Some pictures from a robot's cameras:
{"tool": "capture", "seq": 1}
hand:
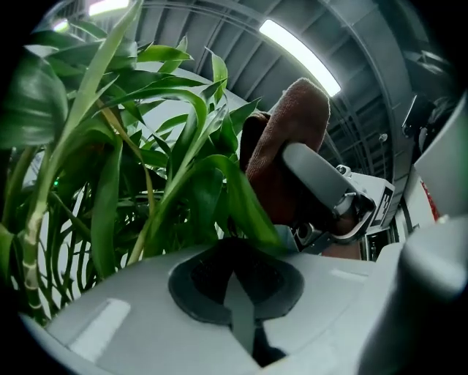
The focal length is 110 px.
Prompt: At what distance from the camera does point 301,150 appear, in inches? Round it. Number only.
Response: 3

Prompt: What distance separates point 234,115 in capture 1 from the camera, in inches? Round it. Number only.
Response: 8

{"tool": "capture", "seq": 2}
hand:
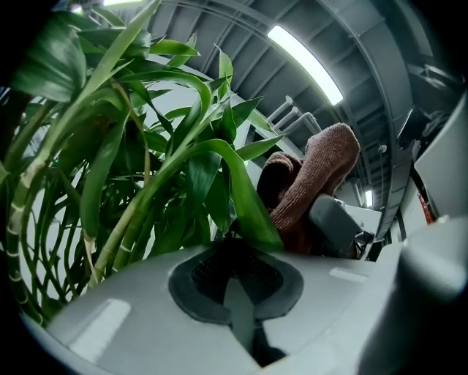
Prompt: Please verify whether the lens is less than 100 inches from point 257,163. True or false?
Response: true

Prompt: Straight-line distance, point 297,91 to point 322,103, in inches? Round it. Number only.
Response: 17

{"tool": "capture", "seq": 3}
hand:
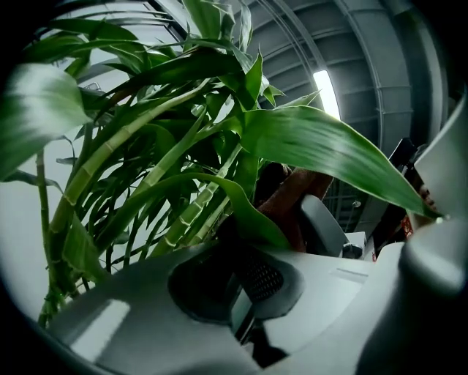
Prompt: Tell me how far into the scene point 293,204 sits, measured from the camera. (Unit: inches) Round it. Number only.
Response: 3

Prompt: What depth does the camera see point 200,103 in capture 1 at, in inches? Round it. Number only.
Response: 5

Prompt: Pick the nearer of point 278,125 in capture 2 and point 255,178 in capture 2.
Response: point 255,178 in capture 2

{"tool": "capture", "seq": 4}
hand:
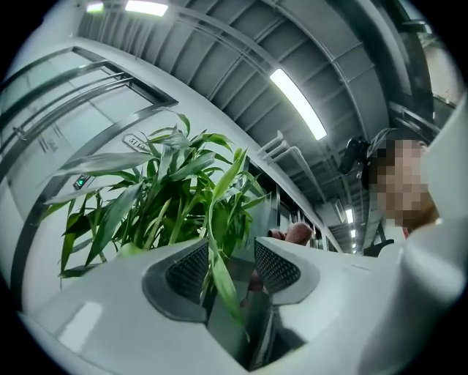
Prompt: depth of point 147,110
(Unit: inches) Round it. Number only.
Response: 32

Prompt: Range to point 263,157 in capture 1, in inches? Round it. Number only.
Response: 4

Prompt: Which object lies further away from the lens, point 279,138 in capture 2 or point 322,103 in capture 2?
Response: point 322,103 in capture 2

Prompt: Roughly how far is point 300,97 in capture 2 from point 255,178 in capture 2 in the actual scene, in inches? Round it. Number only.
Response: 59

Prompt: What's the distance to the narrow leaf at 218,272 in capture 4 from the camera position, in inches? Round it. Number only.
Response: 6

